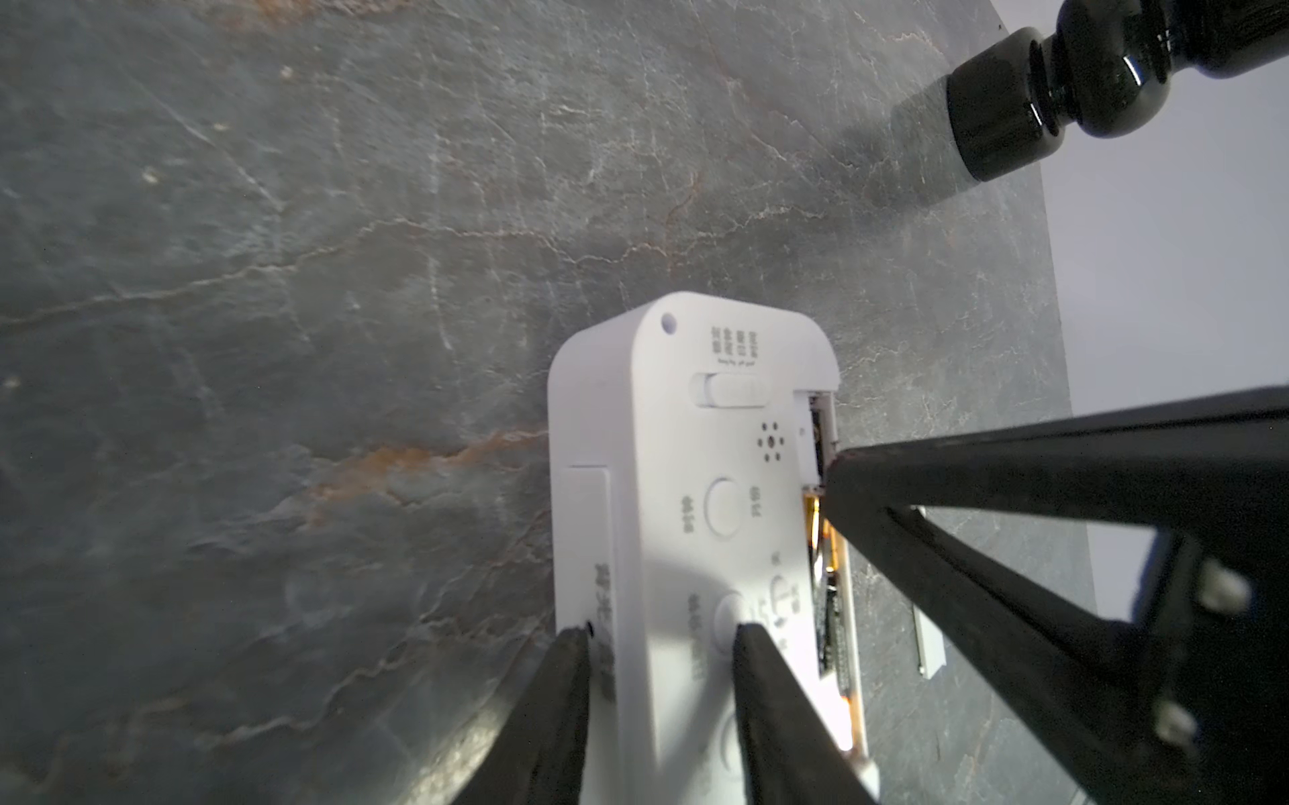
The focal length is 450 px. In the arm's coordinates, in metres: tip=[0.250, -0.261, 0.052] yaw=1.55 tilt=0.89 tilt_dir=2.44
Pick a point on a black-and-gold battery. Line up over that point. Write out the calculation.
Black-and-gold battery: pixel (827, 612)
Where the gripper would land: (650, 653)
Error right in the picture ≈ 0.052 m
Error up in the picture ≈ 0.002 m
Picture right, in the arm's axes = (cos(yaw), sin(yaw)) = (cos(1.55), sin(1.55)) = (0.021, 1.000)
Picture up, in the arm's axes = (-sin(yaw), cos(yaw)) = (-1.000, 0.021)
Move = error right × picture right + error up × picture up = 0.052 × (0.021, 1.000) + 0.002 × (-1.000, 0.021) = (-0.001, 0.052) m
Goal = tip + move = (0.250, -0.261) + (-0.001, 0.052) = (0.249, -0.209) m
Distance to move = √((-0.001)² + 0.052²) = 0.052 m
Lined up to begin with (within 0.02 m)? 0.052 ≥ 0.02, so no
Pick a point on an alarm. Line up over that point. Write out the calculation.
Alarm: pixel (670, 487)
Where the gripper would land: (650, 653)
Error right in the picture ≈ -0.003 m
Error up in the picture ≈ 0.033 m
Picture right, in the arm's axes = (cos(yaw), sin(yaw)) = (cos(1.55), sin(1.55)) = (0.021, 1.000)
Picture up, in the arm's axes = (-sin(yaw), cos(yaw)) = (-1.000, 0.021)
Move = error right × picture right + error up × picture up = -0.003 × (0.021, 1.000) + 0.033 × (-1.000, 0.021) = (-0.033, -0.002) m
Goal = tip + move = (0.250, -0.261) + (-0.033, -0.002) = (0.217, -0.263) m
Distance to move = √((-0.033)² + (-0.002)²) = 0.033 m
Lined up to begin with (within 0.02 m)? 0.033 ≥ 0.02, so no
